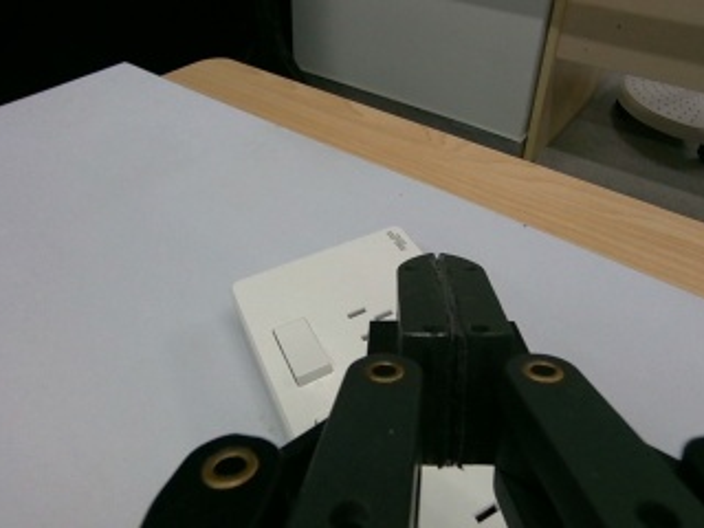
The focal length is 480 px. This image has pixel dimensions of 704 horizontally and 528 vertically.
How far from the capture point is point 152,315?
236mm

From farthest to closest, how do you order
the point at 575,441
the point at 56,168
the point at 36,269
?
1. the point at 56,168
2. the point at 36,269
3. the point at 575,441

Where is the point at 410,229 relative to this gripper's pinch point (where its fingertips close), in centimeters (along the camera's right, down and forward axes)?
(1.5, -2.6, 15.9)

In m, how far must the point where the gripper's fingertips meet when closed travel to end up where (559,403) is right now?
0.05

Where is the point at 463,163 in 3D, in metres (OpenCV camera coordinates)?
(0.084, -0.075, 0.353)

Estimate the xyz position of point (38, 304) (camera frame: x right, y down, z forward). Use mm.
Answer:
(-152, 20, 246)

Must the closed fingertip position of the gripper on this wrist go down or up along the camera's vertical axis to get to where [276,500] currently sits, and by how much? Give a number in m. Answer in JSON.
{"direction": "down", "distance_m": 0.021}

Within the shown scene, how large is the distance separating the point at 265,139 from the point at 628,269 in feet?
0.83

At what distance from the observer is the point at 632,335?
0.677 ft

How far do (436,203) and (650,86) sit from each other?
1.65 meters

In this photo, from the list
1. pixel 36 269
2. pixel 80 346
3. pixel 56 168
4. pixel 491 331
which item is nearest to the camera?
pixel 491 331

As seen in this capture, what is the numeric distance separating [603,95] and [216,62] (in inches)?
66.71

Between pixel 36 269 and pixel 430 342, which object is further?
pixel 36 269

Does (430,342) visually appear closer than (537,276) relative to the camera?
Yes

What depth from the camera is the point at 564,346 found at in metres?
0.21

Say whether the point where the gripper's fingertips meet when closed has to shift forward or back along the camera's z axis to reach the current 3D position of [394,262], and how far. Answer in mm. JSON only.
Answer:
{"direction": "forward", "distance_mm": 104}

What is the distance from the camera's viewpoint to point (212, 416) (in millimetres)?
195

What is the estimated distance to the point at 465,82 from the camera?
1.39 m

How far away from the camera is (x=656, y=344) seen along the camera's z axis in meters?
0.20

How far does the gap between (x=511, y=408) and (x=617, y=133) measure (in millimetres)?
1768

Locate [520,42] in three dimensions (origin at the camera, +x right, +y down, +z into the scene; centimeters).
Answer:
(44.5, -58.4, 122.1)

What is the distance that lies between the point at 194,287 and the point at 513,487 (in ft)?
0.68

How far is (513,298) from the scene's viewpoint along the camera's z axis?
0.748 feet

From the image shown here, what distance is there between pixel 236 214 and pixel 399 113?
1411 millimetres

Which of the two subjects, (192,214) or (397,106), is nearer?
(192,214)

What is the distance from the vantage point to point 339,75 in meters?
1.68

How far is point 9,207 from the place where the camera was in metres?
0.31
